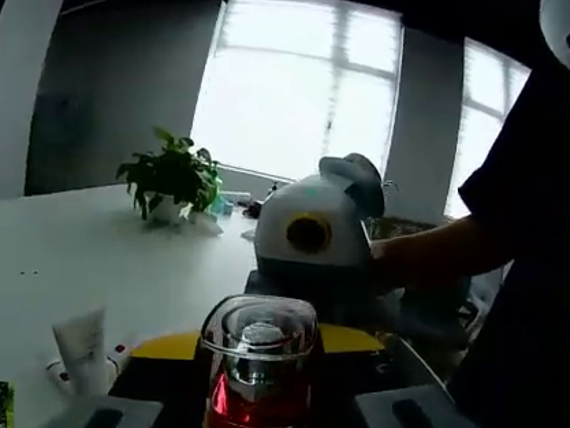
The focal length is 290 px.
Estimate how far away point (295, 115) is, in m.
2.428
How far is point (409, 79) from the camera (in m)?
2.064
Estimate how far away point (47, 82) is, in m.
3.045
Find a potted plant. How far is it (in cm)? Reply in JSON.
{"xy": [168, 181], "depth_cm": 103.5}
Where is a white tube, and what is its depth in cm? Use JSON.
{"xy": [81, 345], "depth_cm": 20.2}
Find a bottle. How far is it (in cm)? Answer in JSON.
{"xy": [259, 382], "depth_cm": 8.6}
